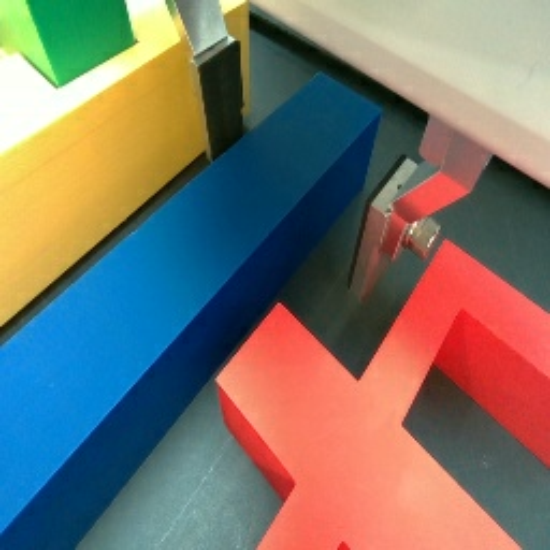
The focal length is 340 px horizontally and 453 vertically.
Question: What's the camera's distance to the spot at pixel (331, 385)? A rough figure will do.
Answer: ~10 centimetres

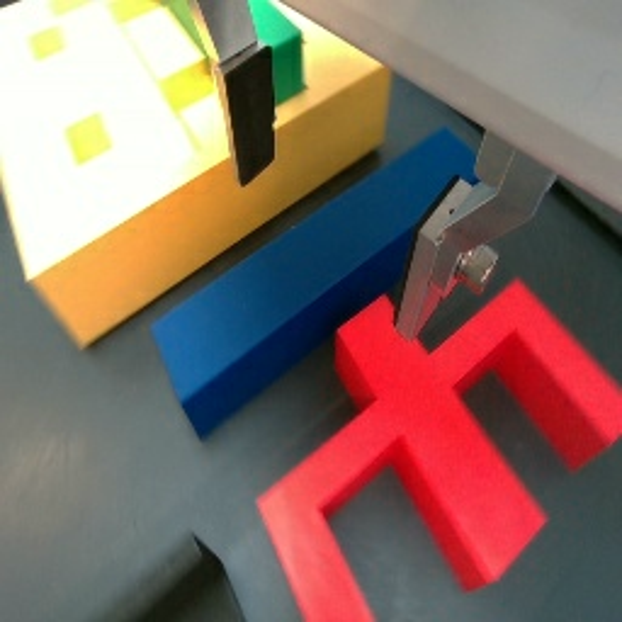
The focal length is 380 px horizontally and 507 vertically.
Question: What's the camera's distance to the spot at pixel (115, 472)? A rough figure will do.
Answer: ~19 centimetres

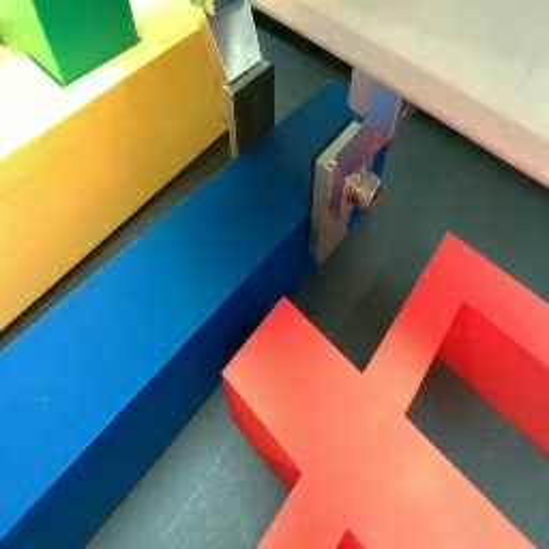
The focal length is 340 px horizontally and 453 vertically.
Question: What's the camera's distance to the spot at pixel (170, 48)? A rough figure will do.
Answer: ~15 centimetres

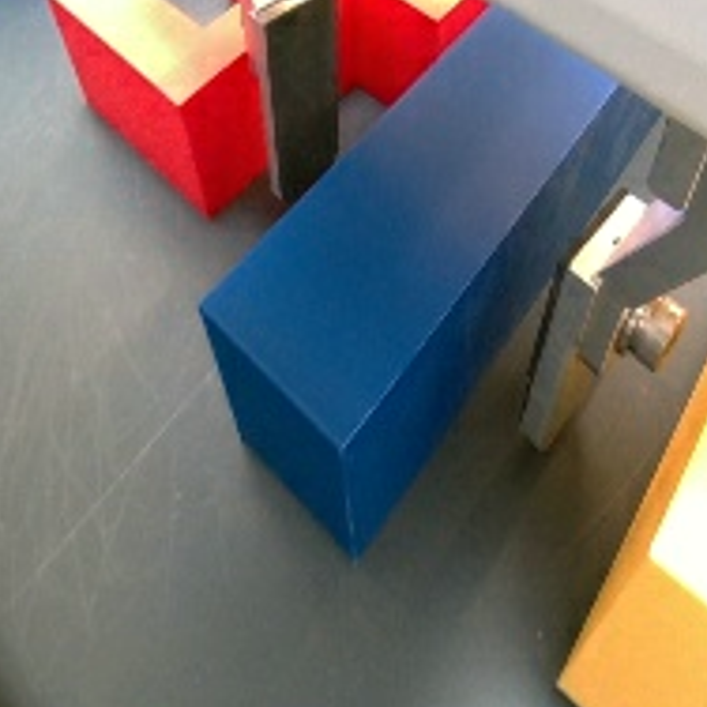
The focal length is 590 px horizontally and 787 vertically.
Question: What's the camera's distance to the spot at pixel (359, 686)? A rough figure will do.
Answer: ~11 centimetres

